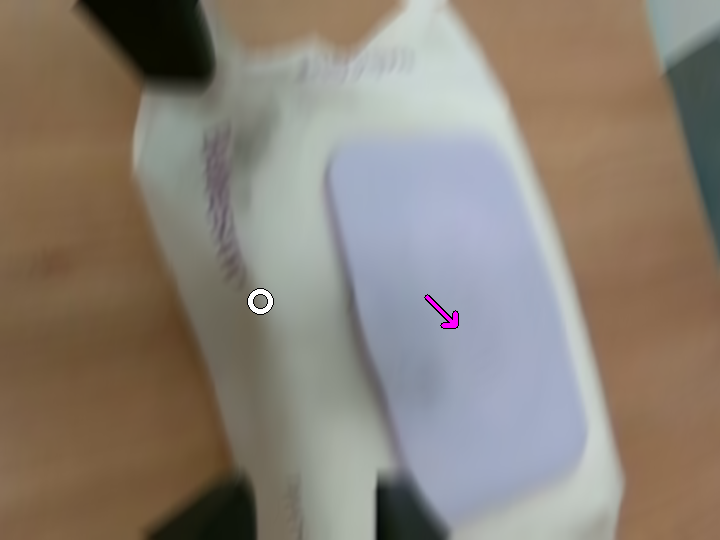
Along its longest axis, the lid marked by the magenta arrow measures 0.111 m.
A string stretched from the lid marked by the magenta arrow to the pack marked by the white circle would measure 0.056 m.
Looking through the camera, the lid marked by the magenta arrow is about 0.190 m away.
